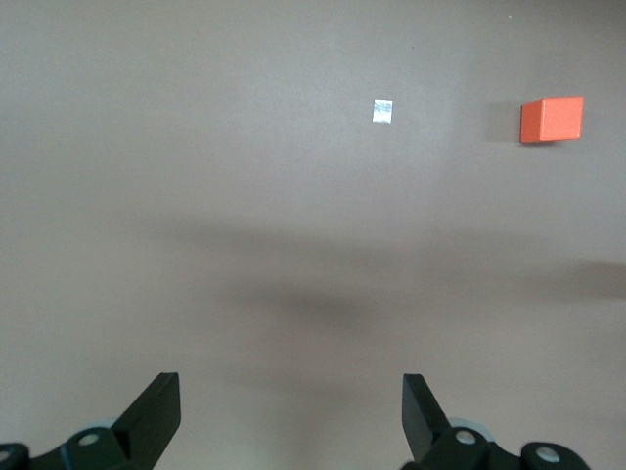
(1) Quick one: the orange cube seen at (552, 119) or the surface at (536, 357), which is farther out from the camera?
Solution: The surface at (536, 357) is the more distant one.
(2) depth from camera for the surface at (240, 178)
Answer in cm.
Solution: It's 51.9 cm away.
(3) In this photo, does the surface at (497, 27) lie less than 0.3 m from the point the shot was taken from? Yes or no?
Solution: no
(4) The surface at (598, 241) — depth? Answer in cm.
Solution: Estimated at 53.2 cm.
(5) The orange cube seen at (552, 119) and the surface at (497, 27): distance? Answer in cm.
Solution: About 13.8 cm, straight-line.
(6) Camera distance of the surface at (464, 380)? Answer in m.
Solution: Estimated at 0.575 m.
